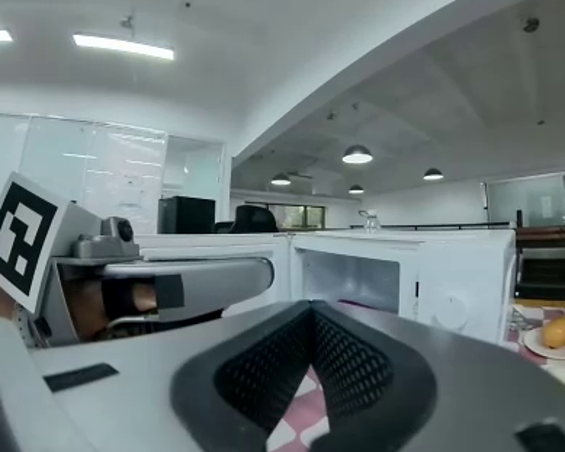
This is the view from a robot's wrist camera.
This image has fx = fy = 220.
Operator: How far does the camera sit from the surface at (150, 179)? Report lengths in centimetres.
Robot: The surface at (150, 179) sits about 318.3 centimetres away.
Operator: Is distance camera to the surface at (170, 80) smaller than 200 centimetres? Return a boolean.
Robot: false
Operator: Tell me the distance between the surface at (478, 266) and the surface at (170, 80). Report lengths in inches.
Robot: That's roughly 168.0 inches.
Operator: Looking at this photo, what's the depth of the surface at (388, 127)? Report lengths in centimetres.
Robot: It's about 380.7 centimetres away.
